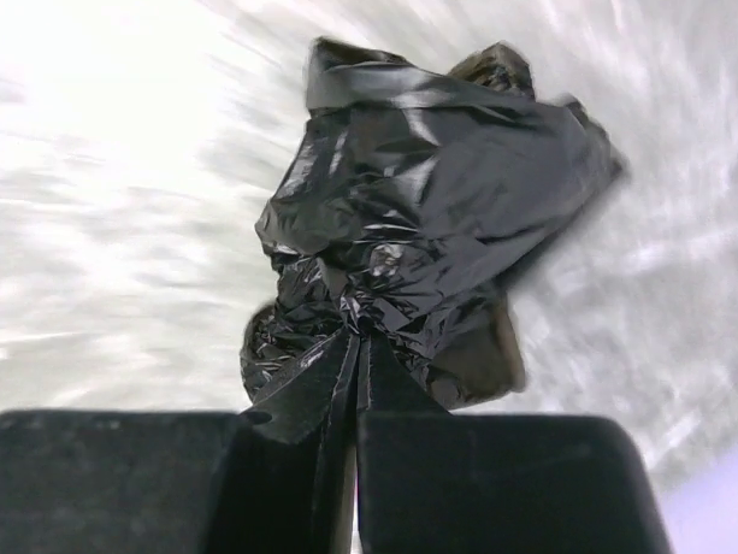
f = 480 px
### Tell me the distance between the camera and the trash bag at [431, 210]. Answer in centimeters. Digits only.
13.7

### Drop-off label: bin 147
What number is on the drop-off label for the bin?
The drop-off label gives bin number 147.

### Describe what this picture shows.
A dark two-fingered gripper is holding a crumpled, shiny black plastic bag above a blurry whitish surface.

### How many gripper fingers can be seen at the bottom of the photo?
Two

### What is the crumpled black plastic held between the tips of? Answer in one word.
Gripper

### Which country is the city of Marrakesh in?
Morocco

